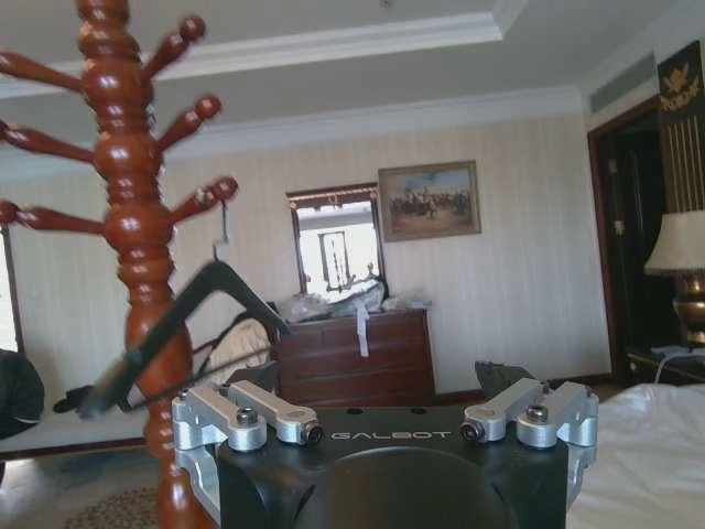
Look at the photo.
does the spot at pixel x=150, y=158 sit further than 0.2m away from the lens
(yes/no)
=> Yes.
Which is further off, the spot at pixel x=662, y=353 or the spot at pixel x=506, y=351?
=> spot at pixel x=506, y=351
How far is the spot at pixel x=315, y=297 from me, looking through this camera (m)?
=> 3.35
